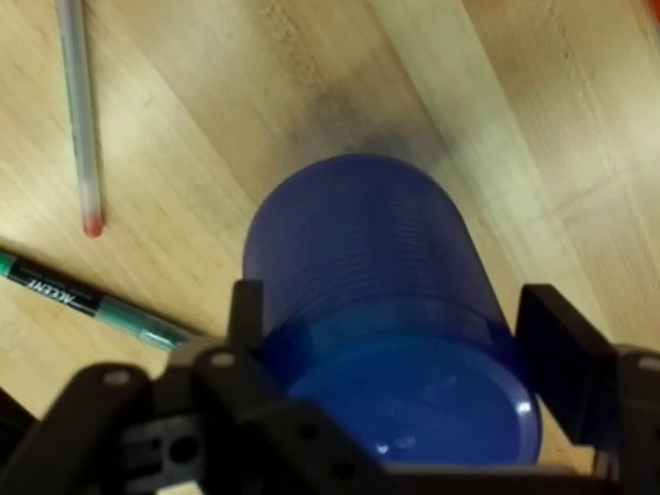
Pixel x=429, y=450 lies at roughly 14.1 centimeters from the camera.
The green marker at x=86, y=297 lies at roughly 28.8 centimeters from the camera.
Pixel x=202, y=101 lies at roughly 24.3 centimeters from the camera.
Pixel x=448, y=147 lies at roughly 25.4 centimeters from the camera.
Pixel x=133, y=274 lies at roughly 29.1 centimeters from the camera.
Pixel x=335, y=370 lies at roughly 13.4 centimeters from the camera.
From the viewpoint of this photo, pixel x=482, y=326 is 14.4 centimeters away.
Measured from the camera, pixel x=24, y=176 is 26.1 centimeters away.
